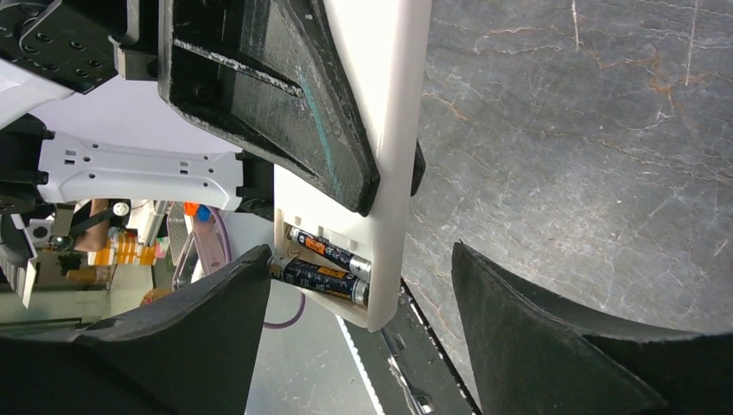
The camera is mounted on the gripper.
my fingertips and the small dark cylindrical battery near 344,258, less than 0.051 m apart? Yep.
